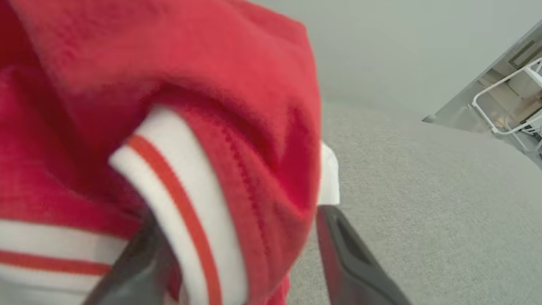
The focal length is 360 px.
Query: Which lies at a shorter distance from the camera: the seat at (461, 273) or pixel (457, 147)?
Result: seat at (461, 273)
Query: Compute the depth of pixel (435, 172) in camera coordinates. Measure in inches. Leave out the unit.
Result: 16.4
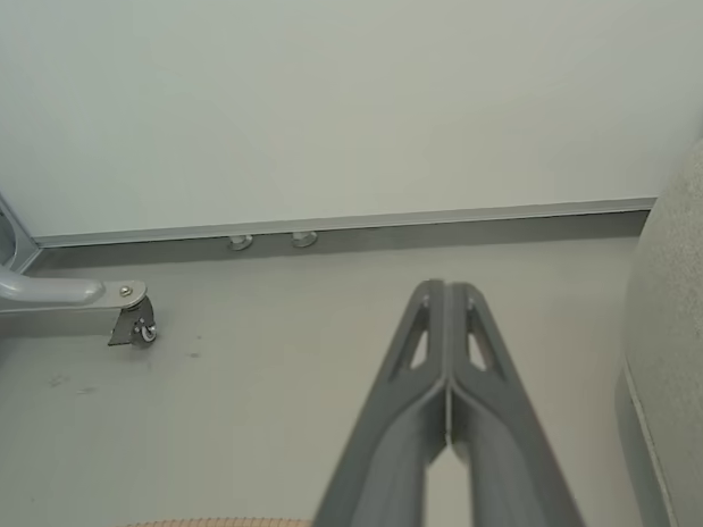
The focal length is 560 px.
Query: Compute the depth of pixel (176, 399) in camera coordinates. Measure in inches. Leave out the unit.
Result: 27.5
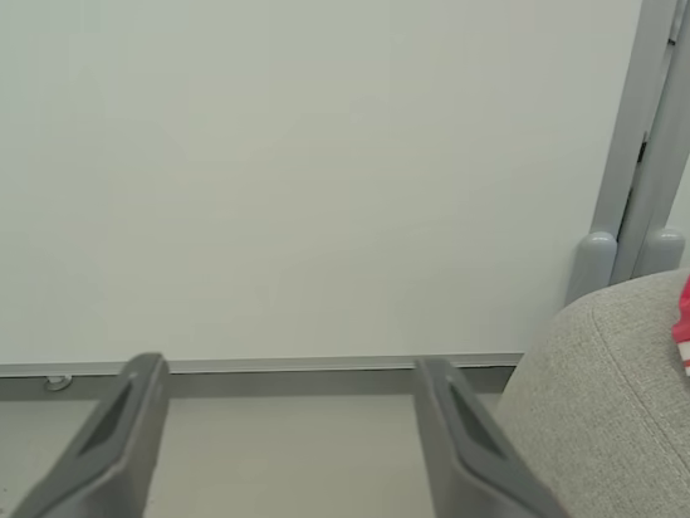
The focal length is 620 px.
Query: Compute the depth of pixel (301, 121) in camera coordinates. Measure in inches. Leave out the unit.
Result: 24.1
